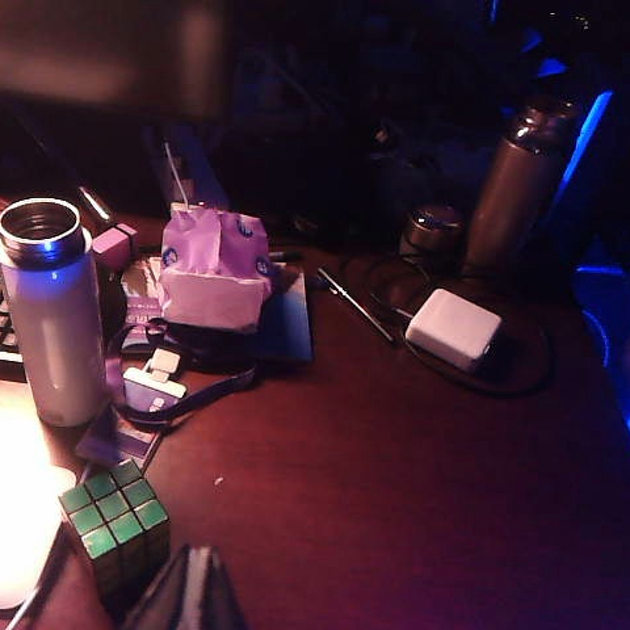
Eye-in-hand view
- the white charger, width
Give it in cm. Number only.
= 7.8
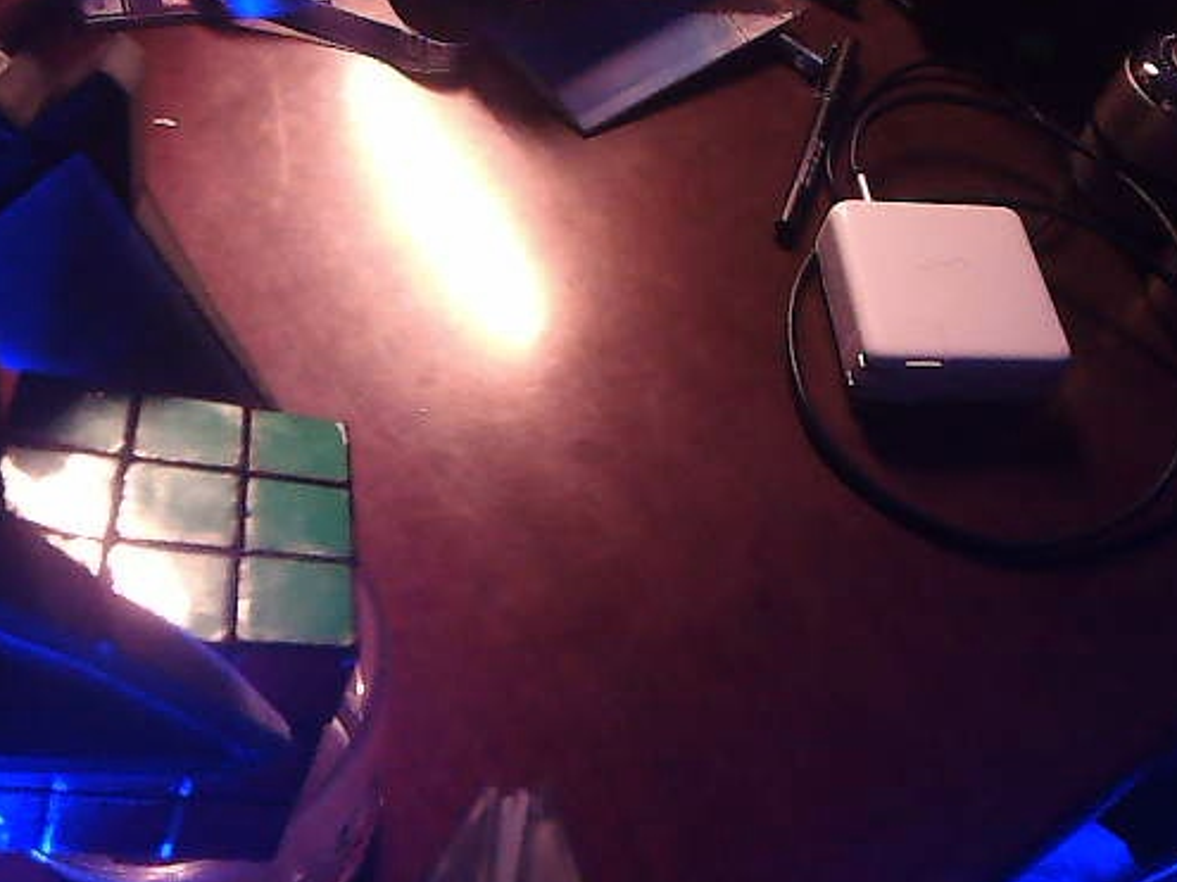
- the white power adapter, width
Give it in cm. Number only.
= 8.3
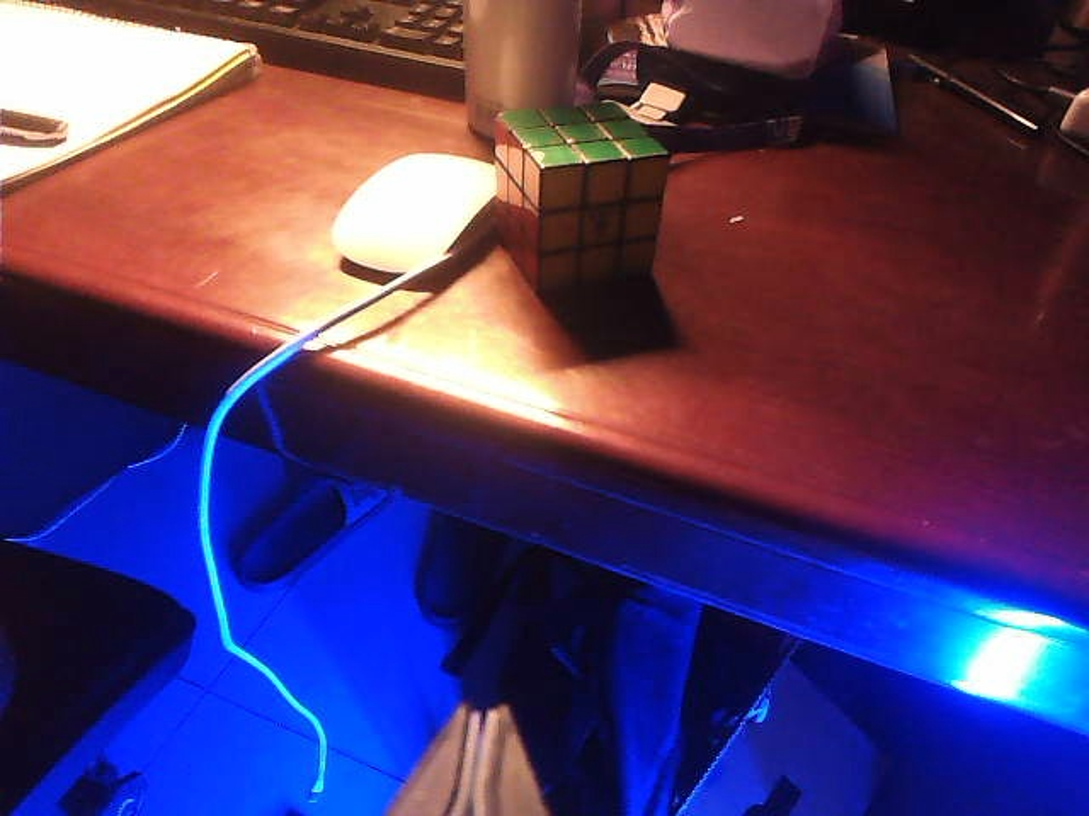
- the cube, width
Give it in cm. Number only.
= 7.6
